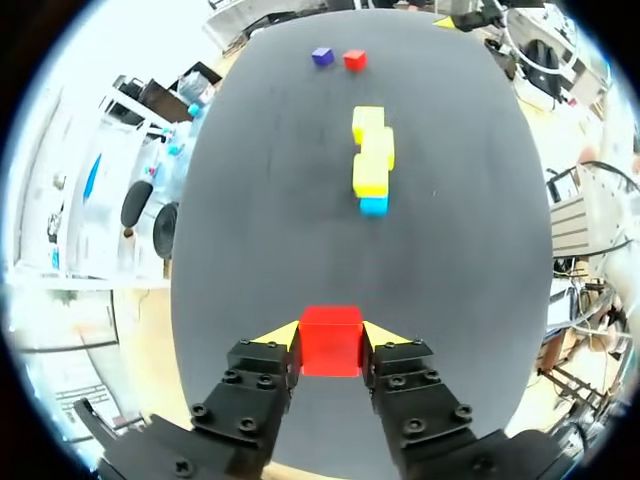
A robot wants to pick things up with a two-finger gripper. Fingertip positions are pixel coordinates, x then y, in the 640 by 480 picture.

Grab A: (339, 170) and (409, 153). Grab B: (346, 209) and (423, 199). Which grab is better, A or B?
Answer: A

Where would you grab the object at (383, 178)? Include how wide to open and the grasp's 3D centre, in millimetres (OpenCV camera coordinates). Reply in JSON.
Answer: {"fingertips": [[336, 152], [413, 154]], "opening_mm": 83, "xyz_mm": [48, -98, 207]}

